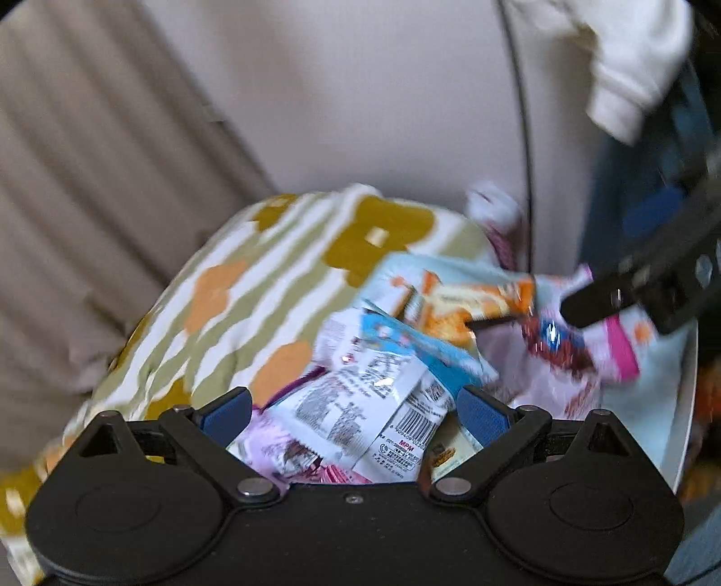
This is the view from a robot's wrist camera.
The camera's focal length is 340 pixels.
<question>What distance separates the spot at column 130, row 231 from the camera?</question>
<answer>1080 millimeters.</answer>
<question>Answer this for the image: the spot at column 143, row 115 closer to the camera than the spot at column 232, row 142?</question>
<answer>Yes.</answer>
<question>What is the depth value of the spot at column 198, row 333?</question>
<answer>846 millimeters.</answer>
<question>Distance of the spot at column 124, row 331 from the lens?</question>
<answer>1093 millimeters.</answer>
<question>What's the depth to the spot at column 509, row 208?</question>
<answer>797 millimeters.</answer>
